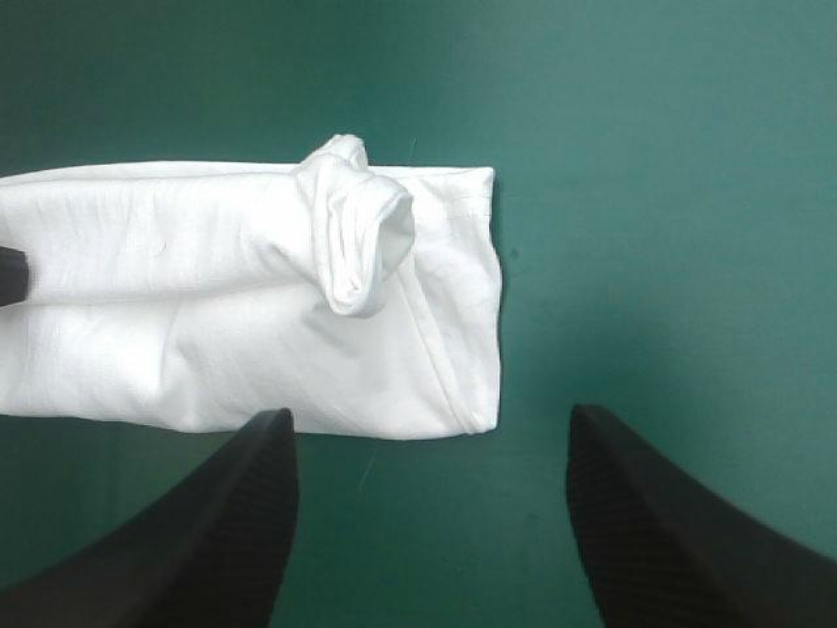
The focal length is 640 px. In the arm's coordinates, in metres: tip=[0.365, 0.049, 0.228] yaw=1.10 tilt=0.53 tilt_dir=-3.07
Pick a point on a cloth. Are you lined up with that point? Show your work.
Cloth: at (207, 293)
Spot straight below the gripper: (525, 394)
Error right in the image ≈ -0.136 m
Error up in the image ≈ 0.041 m
Image right, in the arm's axes = (cos(yaw), sin(yaw)) = (cos(1.10), sin(1.10)) = (0.454, 0.891)
Image up, in the arm's axes = (-sin(yaw), cos(yaw)) = (-0.891, 0.454)
Move = error right × image right + error up × image up = -0.136 × (0.454, 0.891) + 0.041 × (-0.891, 0.454) = (-0.098, -0.103) m
New position = tip + move = (0.365, 0.049) + (-0.098, -0.103) = (0.267, -0.054) m
Length of the move = √((-0.098)² + (-0.103)²) = 0.142 m
Lined up (within 0.02 m)? 0.142 ≥ 0.02, so no
